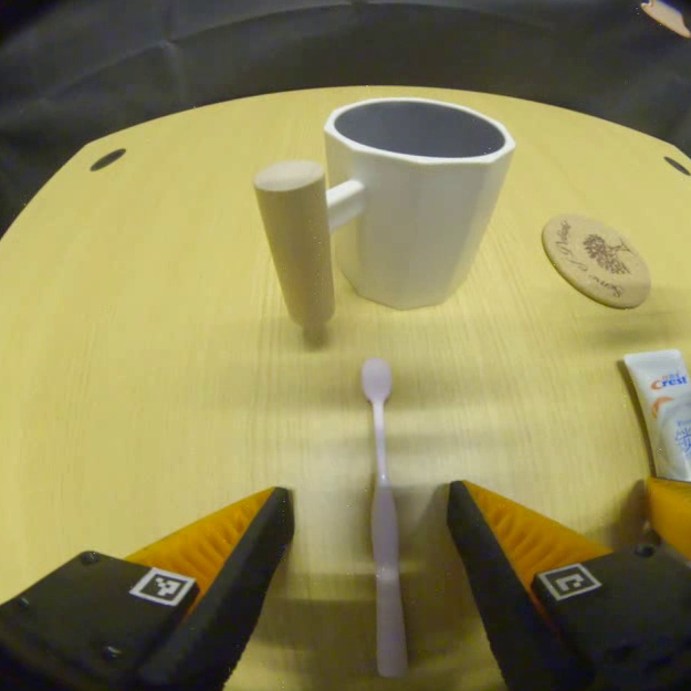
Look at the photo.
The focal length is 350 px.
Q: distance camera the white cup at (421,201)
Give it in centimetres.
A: I'd say 13 centimetres.
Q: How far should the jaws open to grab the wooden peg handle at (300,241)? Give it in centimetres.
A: About 2 centimetres.
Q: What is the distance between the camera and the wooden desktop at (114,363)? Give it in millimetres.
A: Somewhere near 197 millimetres.
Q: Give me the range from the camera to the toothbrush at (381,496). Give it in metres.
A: It's 0.15 metres away.
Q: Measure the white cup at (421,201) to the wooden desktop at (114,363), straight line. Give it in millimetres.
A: It comes to 214 millimetres.
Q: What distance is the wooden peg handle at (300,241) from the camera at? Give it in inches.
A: It's about 5 inches away.
